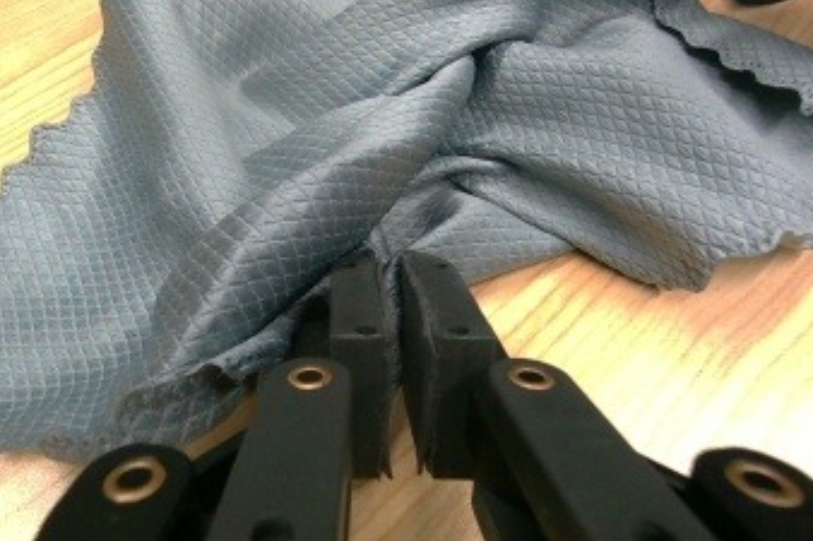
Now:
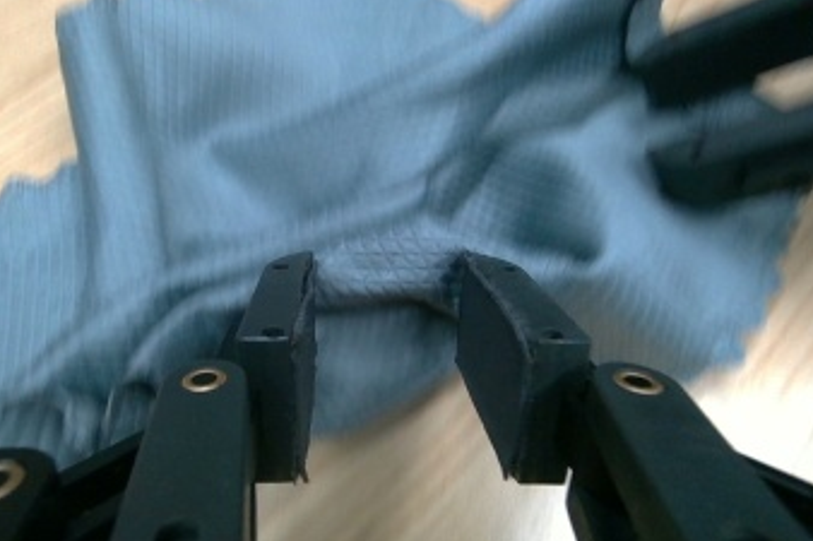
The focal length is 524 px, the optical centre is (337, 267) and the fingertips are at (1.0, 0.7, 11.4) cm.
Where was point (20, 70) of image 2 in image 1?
[59, 36]
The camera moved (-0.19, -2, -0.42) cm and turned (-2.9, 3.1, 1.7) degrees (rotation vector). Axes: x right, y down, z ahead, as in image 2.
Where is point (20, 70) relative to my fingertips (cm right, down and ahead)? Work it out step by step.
Match in image 1: (59, 36)
Lens distortion: small
Corrected for the turn = (59, 36) rotated by (2.9, -3.1, -1.7) degrees = (7, 5)
Parallax in y = 5 - 70 = -65 px
Pixels from centre = 5 - 267 = -262 px
Depth = (focal length * move down - pixels from centre * move ahead) / parallax = (524 * (-2) - (-262) * (-0.42)) / (-65) = (-1048 - 110.04) / (-65) = -1158.04 / (-65) = 17.8 cm
Right of the camera ≈ -10.9 cm
Down from the camera ≈ -6.8 cm
From the fingertips = (right, down, depth) - fingertips = (-10.9, -6.8, 17.8) - (1.0, 0.7, 11.4) = (-11.9, -7.5, 6.4) cm
Between the fingers? no
